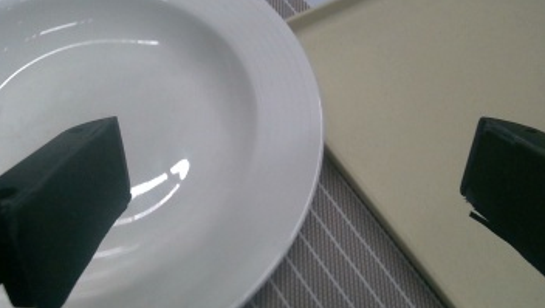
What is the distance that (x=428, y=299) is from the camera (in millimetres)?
166

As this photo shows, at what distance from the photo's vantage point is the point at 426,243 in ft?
0.576

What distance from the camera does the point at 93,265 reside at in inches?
5.61

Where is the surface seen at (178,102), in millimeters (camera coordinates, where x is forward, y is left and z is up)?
(184, 51, 28)

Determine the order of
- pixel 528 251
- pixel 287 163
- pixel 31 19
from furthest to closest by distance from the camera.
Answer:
pixel 31 19 > pixel 287 163 > pixel 528 251

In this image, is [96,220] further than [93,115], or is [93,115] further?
[93,115]

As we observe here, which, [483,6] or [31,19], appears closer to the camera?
[31,19]

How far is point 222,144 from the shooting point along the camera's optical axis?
0.569 ft

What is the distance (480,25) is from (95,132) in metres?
0.282

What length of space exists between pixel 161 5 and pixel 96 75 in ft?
0.170

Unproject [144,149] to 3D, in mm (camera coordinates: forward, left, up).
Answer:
(170, 65, 2)

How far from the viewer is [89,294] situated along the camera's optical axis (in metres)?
0.130

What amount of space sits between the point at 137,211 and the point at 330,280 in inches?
3.87

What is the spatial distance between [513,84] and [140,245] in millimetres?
259

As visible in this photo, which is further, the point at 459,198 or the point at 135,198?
the point at 459,198

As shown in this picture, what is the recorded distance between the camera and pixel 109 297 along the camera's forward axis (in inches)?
5.00

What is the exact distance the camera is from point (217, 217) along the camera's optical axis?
14.7 cm

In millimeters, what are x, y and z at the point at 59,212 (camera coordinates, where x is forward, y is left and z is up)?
(63, 40, -11)

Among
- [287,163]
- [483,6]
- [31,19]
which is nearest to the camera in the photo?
[287,163]

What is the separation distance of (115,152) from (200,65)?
0.387ft

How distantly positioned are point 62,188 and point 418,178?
0.582 ft

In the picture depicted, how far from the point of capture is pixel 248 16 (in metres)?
0.183

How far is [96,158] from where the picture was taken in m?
0.074
